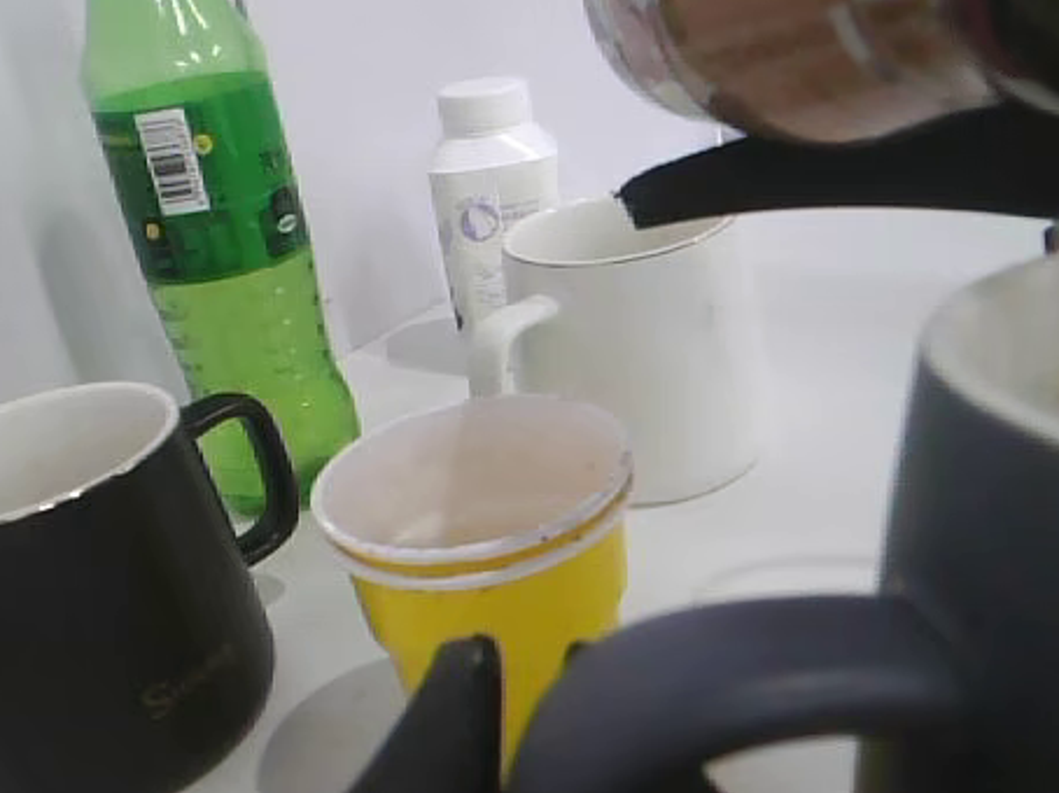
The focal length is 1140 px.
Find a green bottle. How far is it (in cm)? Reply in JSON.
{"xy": [211, 201], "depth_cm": 38.6}
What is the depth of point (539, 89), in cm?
69.2
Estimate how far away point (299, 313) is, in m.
0.42
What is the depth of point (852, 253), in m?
0.59
